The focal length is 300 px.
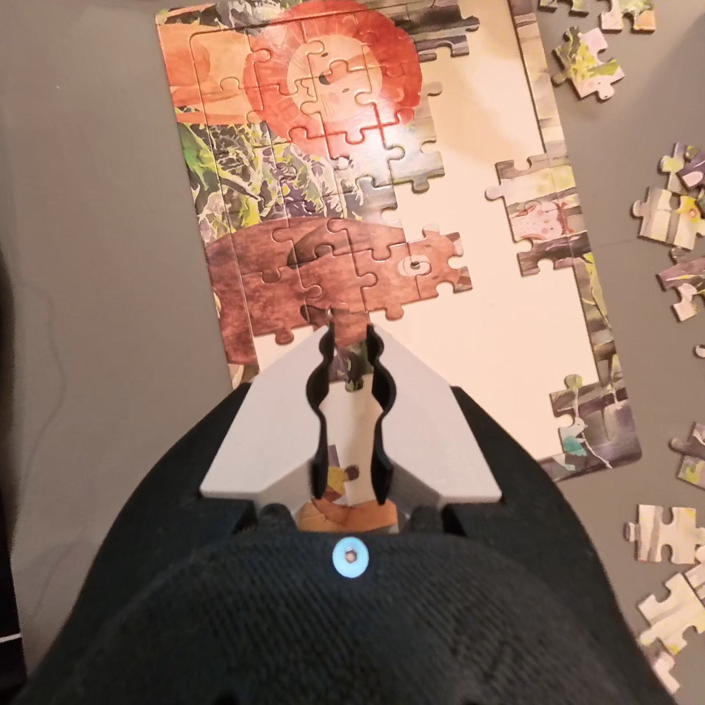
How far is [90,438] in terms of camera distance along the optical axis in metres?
0.154

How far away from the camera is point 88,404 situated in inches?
6.11

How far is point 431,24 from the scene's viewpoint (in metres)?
0.174

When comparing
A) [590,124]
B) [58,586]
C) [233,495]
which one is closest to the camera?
[233,495]

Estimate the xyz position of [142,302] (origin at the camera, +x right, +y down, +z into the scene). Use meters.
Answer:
(-0.113, -0.027, 0.159)

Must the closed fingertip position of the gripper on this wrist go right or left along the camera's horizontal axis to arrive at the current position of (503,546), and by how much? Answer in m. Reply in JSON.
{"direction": "right", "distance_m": 0.028}

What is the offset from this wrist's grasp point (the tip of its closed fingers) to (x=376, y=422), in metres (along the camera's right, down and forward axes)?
(0.013, 0.052, 0.008)

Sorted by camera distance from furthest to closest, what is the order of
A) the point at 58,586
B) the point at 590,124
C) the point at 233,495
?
the point at 590,124 → the point at 58,586 → the point at 233,495

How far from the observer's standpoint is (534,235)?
17.2 centimetres

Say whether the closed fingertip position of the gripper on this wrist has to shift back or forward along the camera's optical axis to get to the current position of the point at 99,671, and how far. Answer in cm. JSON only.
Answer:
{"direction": "back", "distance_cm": 11.4}

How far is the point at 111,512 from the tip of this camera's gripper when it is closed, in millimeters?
158

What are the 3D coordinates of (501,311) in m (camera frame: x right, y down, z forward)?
(0.086, -0.024, 0.170)

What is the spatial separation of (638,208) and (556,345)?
0.097m

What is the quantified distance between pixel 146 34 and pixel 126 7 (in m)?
0.019

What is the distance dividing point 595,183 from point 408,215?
4.53 inches

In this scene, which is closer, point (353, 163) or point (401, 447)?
point (401, 447)

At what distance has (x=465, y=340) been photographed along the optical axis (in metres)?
0.168

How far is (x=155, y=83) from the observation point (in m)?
0.164

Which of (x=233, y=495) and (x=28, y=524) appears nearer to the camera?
(x=233, y=495)

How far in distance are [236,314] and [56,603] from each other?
0.564 ft

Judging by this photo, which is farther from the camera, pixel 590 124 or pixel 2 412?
pixel 590 124

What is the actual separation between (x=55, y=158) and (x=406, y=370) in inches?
8.57

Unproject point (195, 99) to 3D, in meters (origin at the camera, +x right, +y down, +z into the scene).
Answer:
(-0.088, -0.141, 0.165)

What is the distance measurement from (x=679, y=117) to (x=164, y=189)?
12.15 inches

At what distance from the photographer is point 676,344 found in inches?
6.87

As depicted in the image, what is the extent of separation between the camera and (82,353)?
0.512 feet

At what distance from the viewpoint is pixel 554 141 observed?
0.176 m
